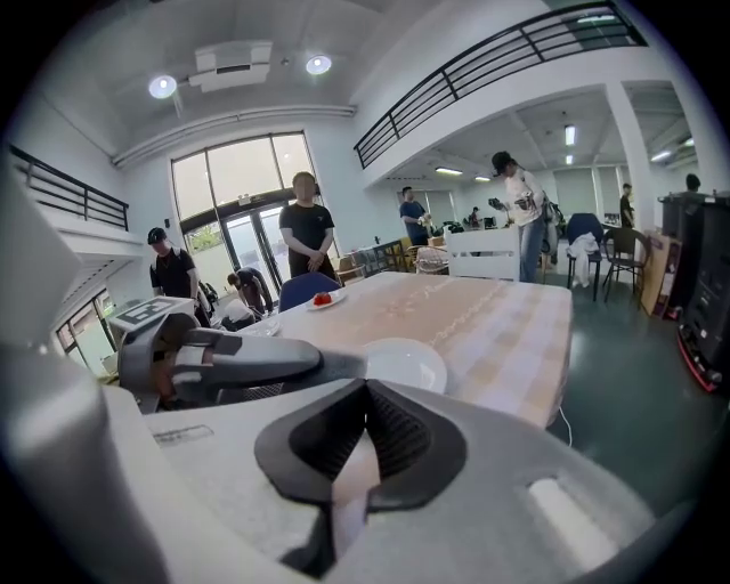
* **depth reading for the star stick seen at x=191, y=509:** Not in this picture
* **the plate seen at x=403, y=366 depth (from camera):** 0.21 m
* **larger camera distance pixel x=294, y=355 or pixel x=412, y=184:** Pixel x=412, y=184
